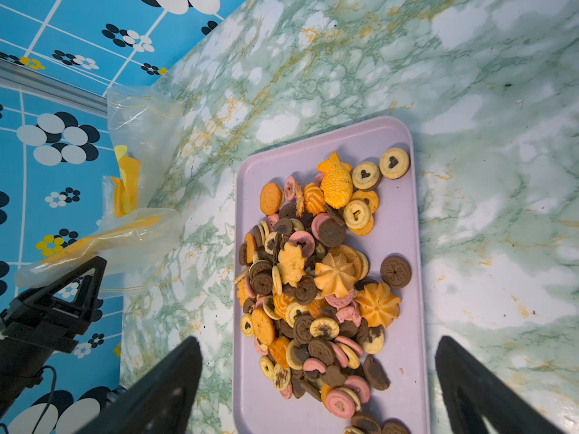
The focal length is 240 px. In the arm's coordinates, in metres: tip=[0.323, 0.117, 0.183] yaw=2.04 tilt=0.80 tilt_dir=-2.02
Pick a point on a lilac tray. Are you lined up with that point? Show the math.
Lilac tray: at (263, 413)
Going straight down, the gripper lands at: (406, 291)
Offset right in the picture ≈ -0.190 m
Offset up in the picture ≈ -0.164 m
Picture right, in the arm's axes = (cos(yaw), sin(yaw)) = (cos(2.04), sin(2.04)) = (-0.452, 0.892)
Picture up, in the arm's axes = (-sin(yaw), cos(yaw)) = (-0.892, -0.452)
Move = offset right · picture right + offset up · picture up = -0.190 · (-0.452, 0.892) + (-0.164) · (-0.892, -0.452) = (0.232, -0.095) m
Goal = tip + move = (0.323, 0.117) + (0.232, -0.095) = (0.555, 0.022) m
Length of the move = √(0.232² + (-0.095)²) = 0.251 m
Lined up (within 0.02 m)? 0.251 ≥ 0.02, so no
